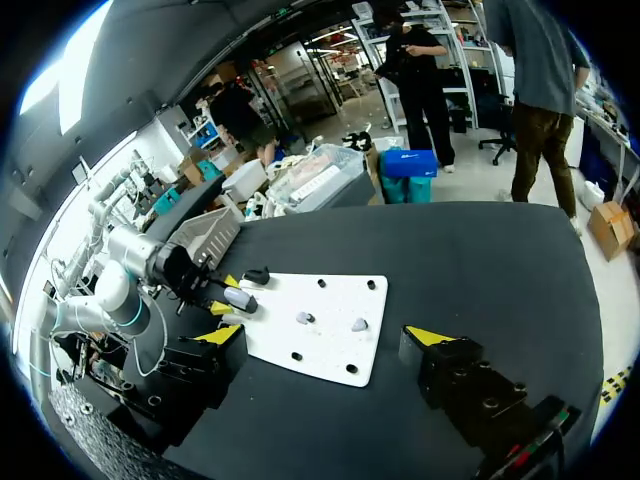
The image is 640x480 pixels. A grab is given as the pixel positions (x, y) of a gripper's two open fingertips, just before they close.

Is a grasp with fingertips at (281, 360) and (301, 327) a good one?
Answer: No

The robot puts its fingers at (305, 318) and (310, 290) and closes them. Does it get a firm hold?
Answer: No

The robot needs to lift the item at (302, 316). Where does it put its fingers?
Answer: [[292, 320], [328, 322]]

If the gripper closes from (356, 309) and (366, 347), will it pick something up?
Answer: Yes

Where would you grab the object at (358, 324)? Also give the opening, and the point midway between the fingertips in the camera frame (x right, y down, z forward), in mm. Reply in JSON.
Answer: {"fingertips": [[360, 315], [362, 340]], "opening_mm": 36, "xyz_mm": [47, 98, 255]}

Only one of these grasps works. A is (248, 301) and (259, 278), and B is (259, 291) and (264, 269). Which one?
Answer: B

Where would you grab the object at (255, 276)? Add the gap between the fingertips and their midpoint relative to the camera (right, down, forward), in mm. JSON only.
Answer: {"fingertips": [[264, 292], [270, 267]], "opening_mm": 56, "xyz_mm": [-106, 53, 380]}

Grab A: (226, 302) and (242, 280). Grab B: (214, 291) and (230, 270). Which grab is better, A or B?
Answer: A

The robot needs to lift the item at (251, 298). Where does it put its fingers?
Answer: [[225, 303], [243, 280]]

